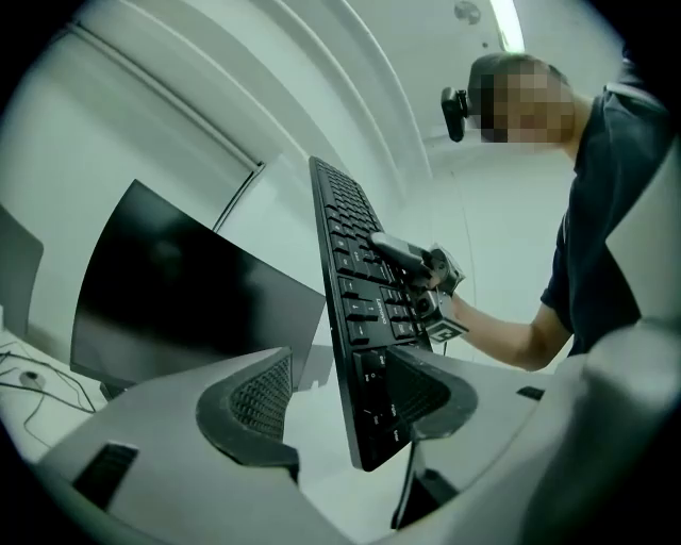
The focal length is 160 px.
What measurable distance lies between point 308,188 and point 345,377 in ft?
2.996

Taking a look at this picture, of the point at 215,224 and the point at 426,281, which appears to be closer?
the point at 426,281

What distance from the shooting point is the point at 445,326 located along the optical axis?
0.178 m

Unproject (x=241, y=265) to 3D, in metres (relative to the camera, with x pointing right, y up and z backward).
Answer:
(-0.229, 0.014, -0.335)

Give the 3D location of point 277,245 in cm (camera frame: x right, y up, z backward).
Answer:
(-28.3, 11.7, -68.3)

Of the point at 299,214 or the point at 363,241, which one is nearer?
the point at 363,241

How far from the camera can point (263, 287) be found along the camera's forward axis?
0.386 m

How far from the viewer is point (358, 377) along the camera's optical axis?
0.288 feet

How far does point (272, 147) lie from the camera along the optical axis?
0.606 metres

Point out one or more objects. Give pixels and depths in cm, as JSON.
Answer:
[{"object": "keyboard", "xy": [356, 278], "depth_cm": 12.2}]

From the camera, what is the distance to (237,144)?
0.563 metres

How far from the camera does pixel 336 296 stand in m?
0.108

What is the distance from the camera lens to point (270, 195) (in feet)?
2.105

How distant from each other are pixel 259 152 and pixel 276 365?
90.1 cm

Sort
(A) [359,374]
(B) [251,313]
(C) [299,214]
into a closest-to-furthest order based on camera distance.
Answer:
(A) [359,374], (B) [251,313], (C) [299,214]

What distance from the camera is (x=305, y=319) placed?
520 millimetres

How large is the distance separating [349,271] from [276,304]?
0.364 metres

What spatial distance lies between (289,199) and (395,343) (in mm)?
796
